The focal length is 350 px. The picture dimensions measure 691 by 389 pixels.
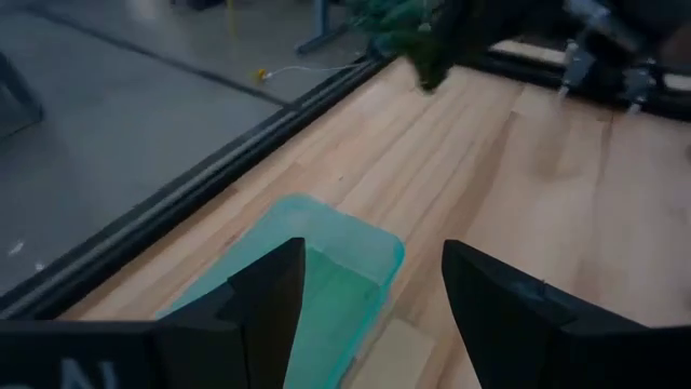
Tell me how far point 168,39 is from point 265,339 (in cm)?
353.7

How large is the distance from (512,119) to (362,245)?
0.368 metres

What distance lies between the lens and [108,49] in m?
2.776

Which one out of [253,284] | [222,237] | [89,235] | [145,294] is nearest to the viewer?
[253,284]

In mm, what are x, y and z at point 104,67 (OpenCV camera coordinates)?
(-1803, -965, 2558)

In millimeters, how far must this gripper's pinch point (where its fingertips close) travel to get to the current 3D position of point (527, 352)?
51

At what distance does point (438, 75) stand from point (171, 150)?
1.925m

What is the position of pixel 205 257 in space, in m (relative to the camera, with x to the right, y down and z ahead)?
(-0.148, 0.062, 0.363)

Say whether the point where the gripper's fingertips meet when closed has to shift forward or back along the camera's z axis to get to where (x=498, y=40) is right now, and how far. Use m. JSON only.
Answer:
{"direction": "forward", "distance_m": 0.121}

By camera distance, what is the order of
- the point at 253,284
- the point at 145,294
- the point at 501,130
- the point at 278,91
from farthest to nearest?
the point at 278,91, the point at 501,130, the point at 145,294, the point at 253,284

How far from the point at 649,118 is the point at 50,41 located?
3.885 m

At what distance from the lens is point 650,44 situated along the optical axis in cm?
18.2

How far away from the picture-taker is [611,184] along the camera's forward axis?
44.6 cm

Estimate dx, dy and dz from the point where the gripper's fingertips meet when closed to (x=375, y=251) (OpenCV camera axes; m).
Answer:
(0.015, 0.031, 0.218)

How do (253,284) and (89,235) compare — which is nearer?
(253,284)

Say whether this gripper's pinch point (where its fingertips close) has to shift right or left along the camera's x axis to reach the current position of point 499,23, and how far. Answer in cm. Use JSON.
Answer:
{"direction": "right", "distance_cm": 8.3}

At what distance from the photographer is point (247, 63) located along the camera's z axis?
2.650 m

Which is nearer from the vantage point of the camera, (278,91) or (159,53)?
(278,91)

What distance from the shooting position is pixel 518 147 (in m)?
0.500

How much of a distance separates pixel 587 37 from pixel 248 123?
6.625ft

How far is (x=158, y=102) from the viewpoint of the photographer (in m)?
2.215

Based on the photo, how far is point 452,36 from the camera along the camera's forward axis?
8.40 inches

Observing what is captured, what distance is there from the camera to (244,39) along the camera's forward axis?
2996 mm

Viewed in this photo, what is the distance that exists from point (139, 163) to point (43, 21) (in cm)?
261.0

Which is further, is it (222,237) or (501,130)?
(501,130)

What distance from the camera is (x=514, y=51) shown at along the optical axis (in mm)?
713

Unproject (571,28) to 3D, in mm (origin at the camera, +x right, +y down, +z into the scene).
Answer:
(137, -104, 212)
